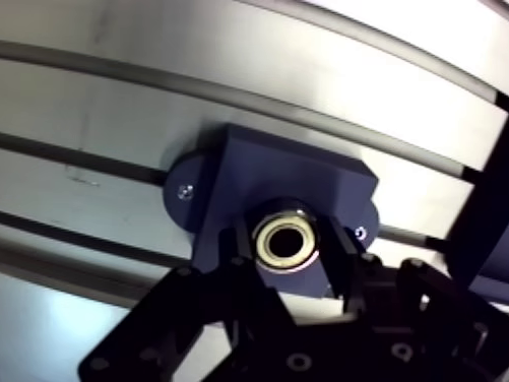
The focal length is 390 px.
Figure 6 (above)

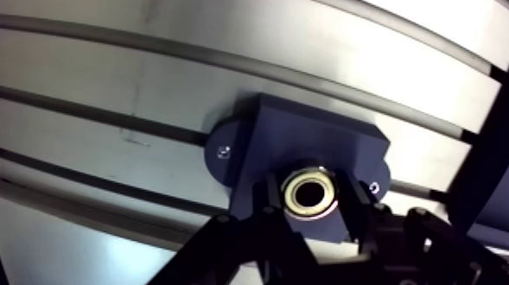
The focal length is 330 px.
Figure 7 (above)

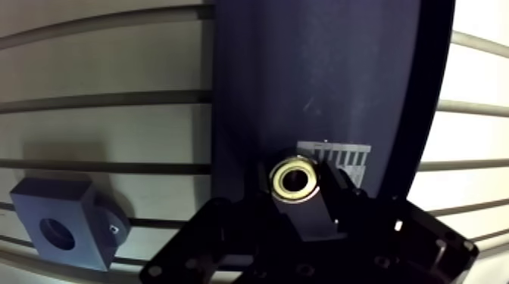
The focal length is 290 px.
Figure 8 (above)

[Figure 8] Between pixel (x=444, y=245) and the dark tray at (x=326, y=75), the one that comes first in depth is pixel (x=444, y=245).
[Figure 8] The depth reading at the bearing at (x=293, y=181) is 17.9cm.
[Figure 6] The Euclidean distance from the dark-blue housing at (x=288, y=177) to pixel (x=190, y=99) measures 5.9cm.
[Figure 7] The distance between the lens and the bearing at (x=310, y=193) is 17.7cm.
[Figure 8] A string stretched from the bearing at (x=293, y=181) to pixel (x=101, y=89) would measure 13.4cm.
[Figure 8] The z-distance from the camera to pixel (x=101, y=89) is 16.5cm.
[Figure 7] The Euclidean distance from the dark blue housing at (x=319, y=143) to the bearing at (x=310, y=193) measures 2.7cm.
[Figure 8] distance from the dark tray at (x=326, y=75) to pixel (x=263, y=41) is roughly 4.1cm
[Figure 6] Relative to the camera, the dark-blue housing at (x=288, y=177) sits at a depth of 17.5cm.
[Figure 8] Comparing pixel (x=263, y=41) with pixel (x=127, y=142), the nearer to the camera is pixel (x=263, y=41).
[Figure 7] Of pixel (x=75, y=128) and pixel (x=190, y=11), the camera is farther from pixel (x=75, y=128).
